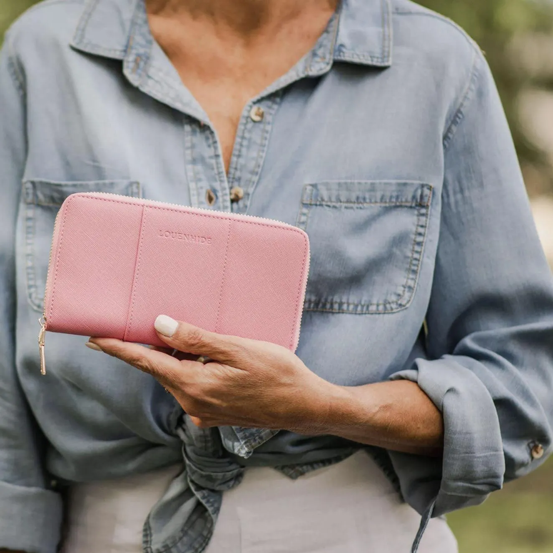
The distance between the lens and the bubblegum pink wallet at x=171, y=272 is 0.892 metres.
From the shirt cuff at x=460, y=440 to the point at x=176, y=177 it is 0.315 metres.
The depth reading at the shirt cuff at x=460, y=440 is 0.964 metres.
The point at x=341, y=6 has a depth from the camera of 1.048 metres.
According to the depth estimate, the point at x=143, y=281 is 0.888 metres from the camera.
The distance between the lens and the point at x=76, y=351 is 0.982 metres.
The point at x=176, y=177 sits 1.004 metres from the camera.
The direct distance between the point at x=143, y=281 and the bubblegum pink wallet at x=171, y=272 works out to 0.022 metres.
